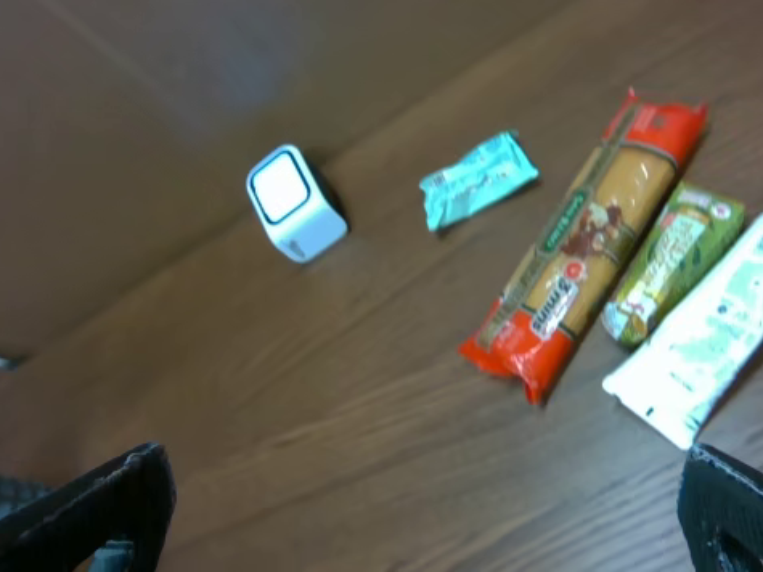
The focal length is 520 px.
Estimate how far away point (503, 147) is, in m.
0.57
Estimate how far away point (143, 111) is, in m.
0.67
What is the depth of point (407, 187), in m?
0.67
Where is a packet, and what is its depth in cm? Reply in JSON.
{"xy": [522, 344], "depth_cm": 45.2}
